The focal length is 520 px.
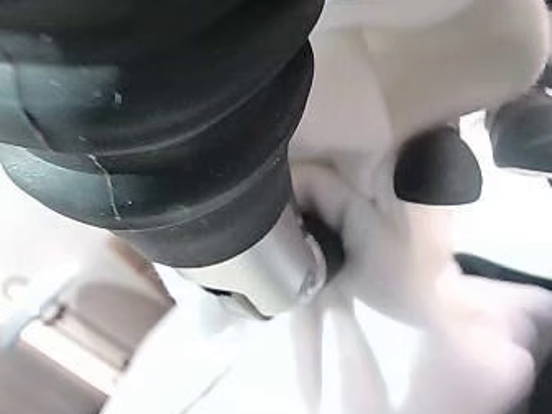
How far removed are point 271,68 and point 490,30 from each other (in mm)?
43

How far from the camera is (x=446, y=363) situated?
104 mm

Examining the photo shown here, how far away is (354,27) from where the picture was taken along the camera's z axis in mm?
82

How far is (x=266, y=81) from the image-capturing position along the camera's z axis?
68 mm

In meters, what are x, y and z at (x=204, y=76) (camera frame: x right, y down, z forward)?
(-0.008, -0.015, 0.063)

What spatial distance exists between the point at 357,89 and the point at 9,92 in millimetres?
50

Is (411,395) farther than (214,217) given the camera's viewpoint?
Yes

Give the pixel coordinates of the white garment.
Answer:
(385, 393)

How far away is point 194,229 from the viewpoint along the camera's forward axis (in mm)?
74

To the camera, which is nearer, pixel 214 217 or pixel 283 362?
pixel 214 217

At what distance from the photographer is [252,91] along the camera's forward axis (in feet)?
0.217

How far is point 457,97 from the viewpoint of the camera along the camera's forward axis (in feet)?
0.310

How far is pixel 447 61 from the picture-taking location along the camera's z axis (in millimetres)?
89

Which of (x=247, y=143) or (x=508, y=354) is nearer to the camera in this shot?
(x=247, y=143)

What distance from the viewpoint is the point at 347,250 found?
0.106 metres

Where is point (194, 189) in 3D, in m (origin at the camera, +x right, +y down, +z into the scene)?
(-0.010, -0.002, 0.070)

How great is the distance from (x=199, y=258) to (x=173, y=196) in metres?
0.014

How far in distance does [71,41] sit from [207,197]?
23mm
